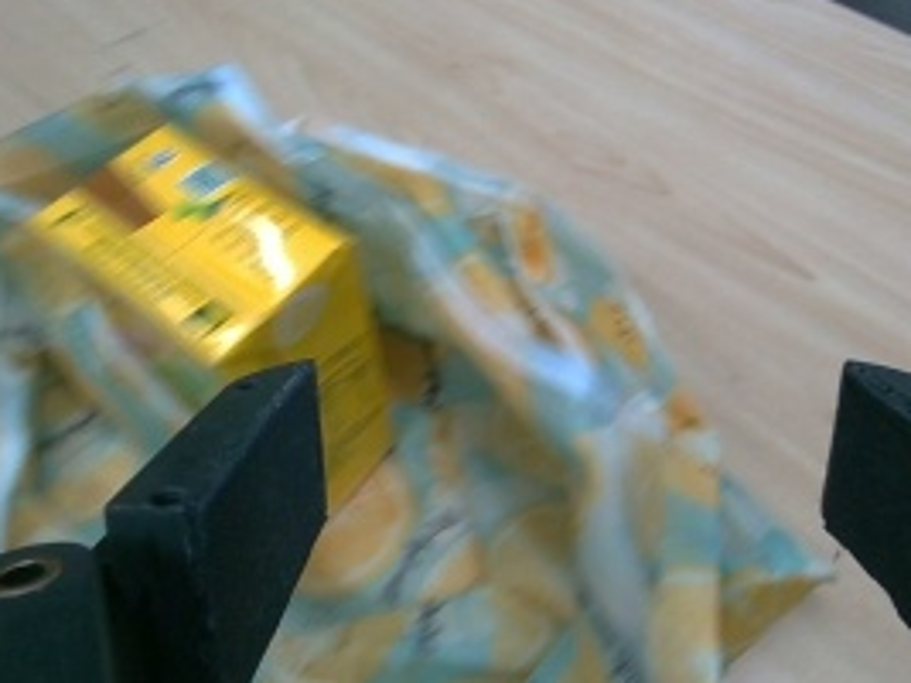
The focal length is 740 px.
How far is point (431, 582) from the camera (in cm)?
22.3
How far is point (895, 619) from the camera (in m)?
0.23
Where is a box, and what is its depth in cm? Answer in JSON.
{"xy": [226, 274], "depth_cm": 15.7}
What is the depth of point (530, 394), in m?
0.20
